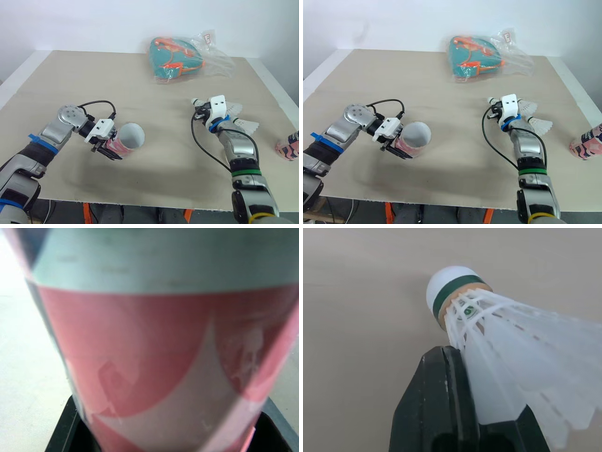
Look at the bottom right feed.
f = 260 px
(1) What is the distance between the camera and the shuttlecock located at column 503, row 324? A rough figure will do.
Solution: around 4 inches
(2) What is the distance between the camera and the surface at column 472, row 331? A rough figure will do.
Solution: around 3 inches
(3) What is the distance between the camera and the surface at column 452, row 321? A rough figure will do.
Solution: around 4 inches
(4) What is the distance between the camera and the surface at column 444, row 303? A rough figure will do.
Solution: around 4 inches
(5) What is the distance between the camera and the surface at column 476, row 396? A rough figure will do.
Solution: around 3 inches
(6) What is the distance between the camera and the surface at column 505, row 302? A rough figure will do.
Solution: around 4 inches
